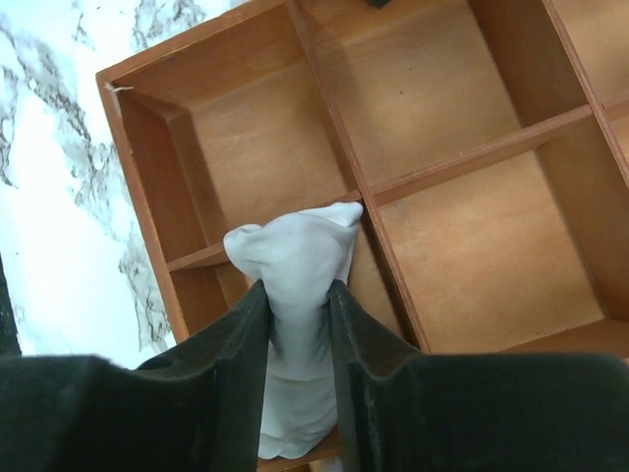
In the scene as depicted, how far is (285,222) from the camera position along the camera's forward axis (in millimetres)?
135

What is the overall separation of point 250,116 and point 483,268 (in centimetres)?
13.6

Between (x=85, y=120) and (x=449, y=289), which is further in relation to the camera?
(x=85, y=120)

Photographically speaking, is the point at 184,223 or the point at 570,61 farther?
the point at 184,223

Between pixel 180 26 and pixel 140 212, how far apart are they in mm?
122

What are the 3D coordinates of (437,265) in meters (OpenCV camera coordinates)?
(0.056, 0.013, 0.179)

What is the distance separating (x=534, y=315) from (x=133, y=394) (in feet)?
0.578

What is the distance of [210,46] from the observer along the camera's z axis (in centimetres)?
16.4

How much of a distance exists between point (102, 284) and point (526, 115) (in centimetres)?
22.9

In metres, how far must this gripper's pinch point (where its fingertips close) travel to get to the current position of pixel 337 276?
0.015

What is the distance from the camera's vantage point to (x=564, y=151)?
0.514 feet

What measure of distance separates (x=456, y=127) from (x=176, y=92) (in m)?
0.135

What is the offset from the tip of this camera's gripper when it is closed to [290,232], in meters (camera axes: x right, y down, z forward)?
(-0.003, -0.022, -0.016)

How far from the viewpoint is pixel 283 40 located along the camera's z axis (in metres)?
0.175

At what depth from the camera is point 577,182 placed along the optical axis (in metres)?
0.156

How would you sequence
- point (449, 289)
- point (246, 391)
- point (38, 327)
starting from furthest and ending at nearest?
1. point (38, 327)
2. point (449, 289)
3. point (246, 391)

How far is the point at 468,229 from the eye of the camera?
178 mm

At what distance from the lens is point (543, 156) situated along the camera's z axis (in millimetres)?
173

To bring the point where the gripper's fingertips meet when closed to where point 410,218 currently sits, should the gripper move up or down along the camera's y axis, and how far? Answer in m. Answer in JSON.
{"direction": "up", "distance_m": 0.029}

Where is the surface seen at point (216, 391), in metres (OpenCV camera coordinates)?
(-0.017, 0.025, 0.063)

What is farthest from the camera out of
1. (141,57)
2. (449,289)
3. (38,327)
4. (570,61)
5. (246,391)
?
(38,327)

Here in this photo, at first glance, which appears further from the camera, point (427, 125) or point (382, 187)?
point (427, 125)

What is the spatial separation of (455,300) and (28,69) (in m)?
0.271

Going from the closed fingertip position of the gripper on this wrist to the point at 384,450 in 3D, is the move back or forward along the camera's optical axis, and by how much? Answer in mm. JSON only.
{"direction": "back", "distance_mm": 99}

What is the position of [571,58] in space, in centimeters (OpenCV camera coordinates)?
(9.1, -6.4, 13.7)

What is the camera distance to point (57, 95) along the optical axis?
221 millimetres

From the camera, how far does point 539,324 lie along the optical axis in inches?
6.75
